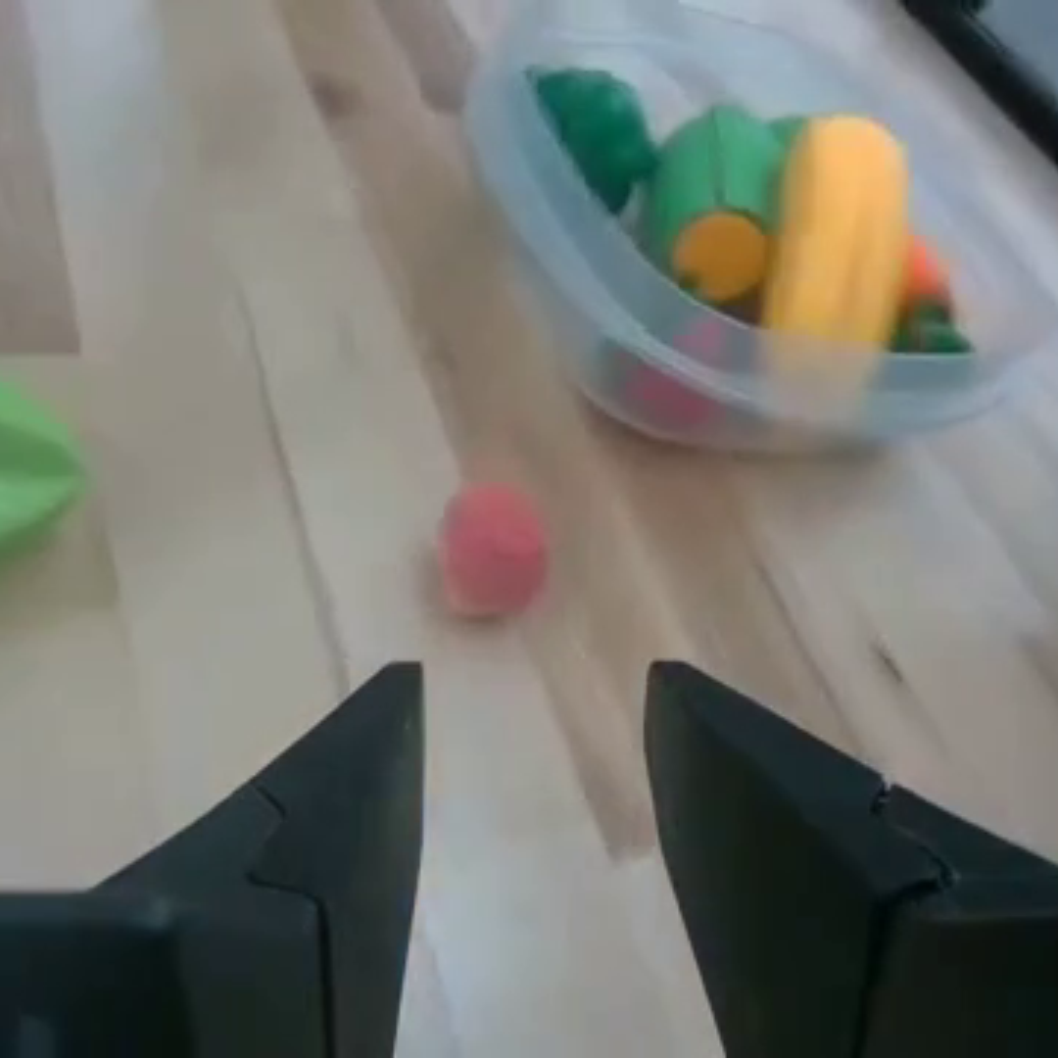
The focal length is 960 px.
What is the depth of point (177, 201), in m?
0.274
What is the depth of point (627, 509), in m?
0.259
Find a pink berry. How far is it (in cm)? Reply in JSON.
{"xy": [492, 542], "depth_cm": 20.8}
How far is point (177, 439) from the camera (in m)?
0.227
